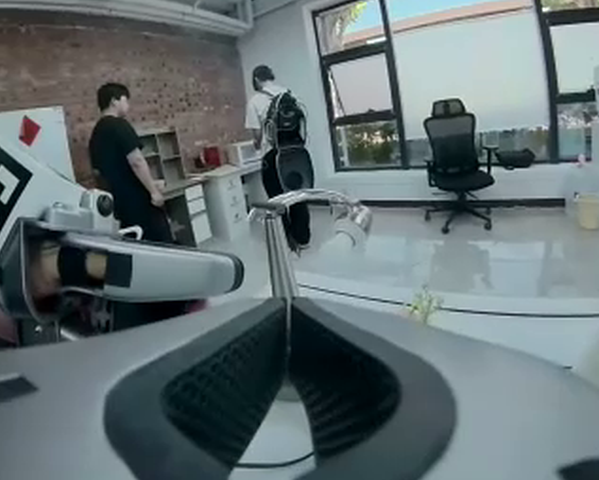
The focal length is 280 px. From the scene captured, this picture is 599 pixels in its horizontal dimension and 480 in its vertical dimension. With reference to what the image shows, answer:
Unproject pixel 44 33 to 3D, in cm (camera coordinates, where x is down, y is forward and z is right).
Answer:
(-159.4, 148.0, -222.2)

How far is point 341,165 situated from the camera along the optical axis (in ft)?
11.814

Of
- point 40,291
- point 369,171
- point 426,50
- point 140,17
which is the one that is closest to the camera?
point 40,291

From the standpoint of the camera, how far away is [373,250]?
2431 mm

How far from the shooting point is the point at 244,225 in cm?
309.1

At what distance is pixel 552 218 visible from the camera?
214.2 centimetres

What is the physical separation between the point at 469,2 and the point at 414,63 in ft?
3.042

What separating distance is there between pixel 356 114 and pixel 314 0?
1.509 metres

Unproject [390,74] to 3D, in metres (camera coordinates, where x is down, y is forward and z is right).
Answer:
(-1.844, 2.797, 1.070)

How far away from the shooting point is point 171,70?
101.15 inches

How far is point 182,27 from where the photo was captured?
2.535 m

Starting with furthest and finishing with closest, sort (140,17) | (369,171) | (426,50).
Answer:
(369,171) → (426,50) → (140,17)

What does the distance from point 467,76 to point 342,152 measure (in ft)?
5.765

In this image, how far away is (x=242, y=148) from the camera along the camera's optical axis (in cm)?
295.9

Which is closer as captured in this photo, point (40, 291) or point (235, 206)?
point (40, 291)

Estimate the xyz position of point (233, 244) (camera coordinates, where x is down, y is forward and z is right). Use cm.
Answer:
(5.9, 284.0, -65.5)

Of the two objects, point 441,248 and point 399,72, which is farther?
point 399,72

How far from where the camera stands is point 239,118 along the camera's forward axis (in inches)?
137.14

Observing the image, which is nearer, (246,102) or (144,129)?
(144,129)

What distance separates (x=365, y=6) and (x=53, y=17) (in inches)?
130.21

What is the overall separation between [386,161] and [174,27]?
3.007 meters

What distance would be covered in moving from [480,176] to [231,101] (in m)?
3.037

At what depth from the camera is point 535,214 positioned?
90.08 inches
